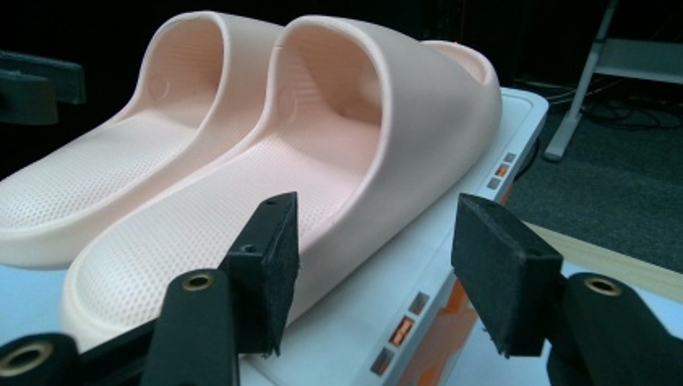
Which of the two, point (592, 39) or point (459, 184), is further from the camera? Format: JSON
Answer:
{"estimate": "point (592, 39)"}
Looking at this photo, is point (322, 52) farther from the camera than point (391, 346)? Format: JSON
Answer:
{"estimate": true}
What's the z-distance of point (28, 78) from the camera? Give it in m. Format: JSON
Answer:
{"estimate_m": 0.176}
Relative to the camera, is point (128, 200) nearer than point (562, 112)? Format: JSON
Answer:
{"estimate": true}
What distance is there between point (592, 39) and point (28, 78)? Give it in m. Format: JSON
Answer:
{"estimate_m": 1.946}
